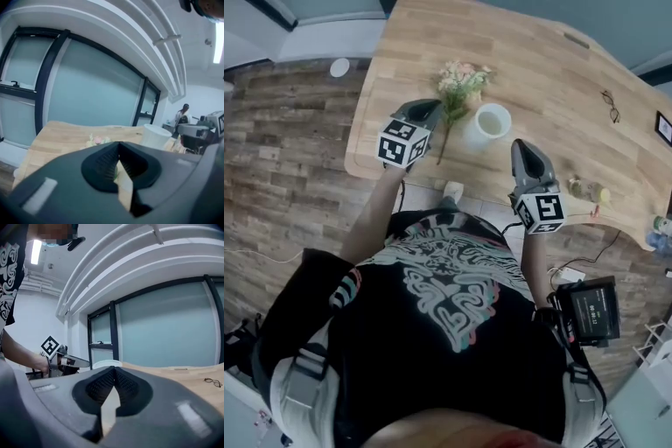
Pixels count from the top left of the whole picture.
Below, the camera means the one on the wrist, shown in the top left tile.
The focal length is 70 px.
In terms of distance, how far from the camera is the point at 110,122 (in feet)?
3.967

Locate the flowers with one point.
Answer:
(97, 140)

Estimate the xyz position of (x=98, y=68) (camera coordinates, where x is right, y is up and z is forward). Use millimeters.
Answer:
(-212, 643, 855)

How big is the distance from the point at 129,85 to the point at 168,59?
0.887 metres

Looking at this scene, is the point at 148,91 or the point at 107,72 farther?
the point at 148,91

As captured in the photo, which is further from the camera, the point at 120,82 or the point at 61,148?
the point at 120,82

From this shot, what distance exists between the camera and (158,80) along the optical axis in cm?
124.3

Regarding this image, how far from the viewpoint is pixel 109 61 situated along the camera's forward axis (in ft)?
2.953

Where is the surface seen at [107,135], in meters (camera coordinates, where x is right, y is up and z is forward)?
(-0.040, -0.196, 0.536)

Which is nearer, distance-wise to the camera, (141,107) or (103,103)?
(103,103)

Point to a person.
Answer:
(182, 115)

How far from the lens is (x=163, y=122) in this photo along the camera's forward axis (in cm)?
190.7

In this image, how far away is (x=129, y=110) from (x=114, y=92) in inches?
21.60

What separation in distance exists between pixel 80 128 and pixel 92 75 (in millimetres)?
728

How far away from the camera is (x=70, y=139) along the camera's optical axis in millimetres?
362

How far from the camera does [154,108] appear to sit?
1.889 meters

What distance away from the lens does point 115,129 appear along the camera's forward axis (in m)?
0.714

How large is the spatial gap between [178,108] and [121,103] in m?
2.586

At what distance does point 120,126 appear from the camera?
0.872 m
